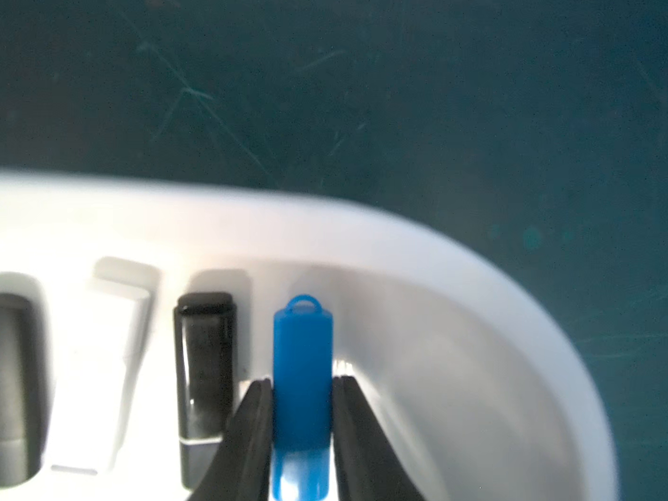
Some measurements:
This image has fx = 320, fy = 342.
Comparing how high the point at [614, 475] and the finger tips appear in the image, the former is lower.
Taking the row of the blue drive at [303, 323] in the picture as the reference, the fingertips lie below it.
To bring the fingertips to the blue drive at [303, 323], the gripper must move 0.00 metres to the right, 0.03 metres up and 0.00 metres forward.
